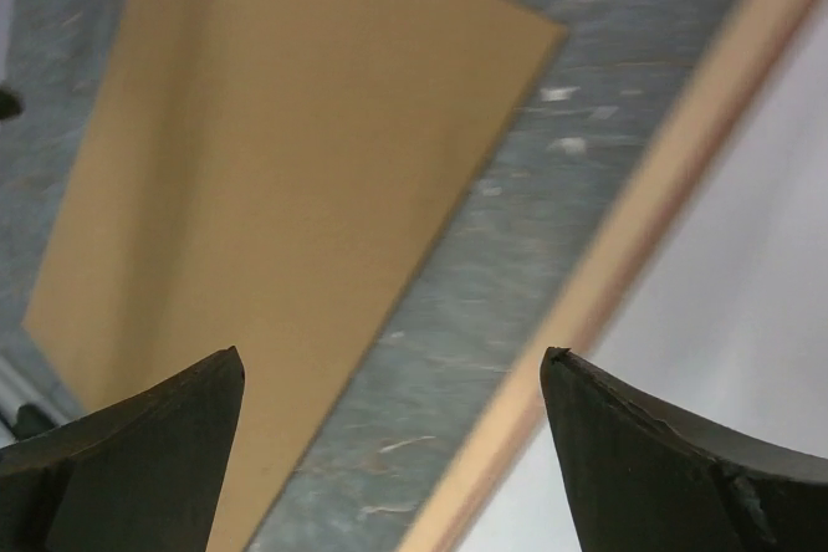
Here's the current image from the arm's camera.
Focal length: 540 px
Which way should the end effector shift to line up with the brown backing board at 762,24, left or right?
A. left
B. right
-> B.
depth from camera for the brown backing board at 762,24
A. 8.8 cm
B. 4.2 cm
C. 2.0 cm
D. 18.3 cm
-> D.
